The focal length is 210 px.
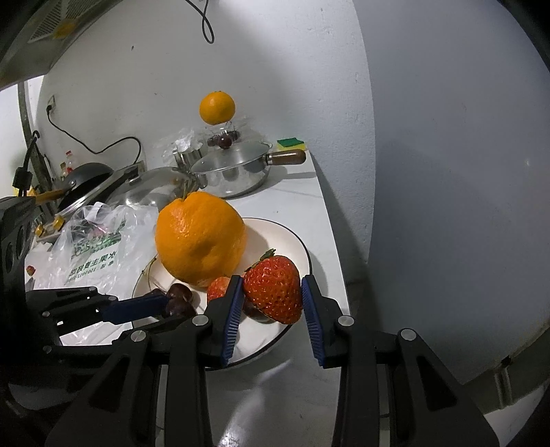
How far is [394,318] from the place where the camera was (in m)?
0.408

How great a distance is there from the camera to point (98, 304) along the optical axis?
0.112m

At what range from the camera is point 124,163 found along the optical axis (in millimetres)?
699

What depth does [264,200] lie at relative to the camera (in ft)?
1.180

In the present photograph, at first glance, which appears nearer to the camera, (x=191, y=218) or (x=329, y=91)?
(x=191, y=218)

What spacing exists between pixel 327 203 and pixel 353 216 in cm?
12.2

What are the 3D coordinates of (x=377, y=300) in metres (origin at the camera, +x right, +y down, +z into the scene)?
(0.304, 0.217, 0.525)

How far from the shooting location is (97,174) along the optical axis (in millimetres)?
549

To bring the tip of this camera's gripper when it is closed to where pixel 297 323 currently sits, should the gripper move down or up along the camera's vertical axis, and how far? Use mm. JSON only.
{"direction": "down", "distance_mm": 47}

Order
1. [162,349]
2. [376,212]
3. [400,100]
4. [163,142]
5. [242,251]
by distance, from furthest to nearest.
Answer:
[163,142], [376,212], [400,100], [242,251], [162,349]

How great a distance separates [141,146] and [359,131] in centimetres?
78.5

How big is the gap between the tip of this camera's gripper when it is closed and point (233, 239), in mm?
71

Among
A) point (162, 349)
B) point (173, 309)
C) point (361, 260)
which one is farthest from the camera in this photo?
point (361, 260)

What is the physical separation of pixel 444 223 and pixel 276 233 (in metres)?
0.226

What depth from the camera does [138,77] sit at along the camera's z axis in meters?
0.505

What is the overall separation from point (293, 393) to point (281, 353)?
3.6 centimetres

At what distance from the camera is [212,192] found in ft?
1.271

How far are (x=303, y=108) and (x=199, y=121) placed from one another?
0.336m

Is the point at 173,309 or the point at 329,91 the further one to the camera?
the point at 329,91

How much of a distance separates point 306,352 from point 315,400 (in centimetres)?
4.1

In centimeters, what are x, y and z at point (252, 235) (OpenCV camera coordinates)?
(-2.3, 1.3, 24.8)

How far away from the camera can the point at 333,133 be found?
23.72 inches

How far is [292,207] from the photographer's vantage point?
326mm

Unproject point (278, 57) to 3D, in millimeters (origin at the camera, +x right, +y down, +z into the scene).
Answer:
(20, -492, 479)

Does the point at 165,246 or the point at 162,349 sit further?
the point at 165,246

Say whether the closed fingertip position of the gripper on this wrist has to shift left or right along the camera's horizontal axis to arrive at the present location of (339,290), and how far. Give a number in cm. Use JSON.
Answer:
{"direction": "right", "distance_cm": 6.2}

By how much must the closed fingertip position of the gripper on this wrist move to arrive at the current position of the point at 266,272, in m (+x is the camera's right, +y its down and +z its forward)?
(-0.004, -0.011, -0.018)
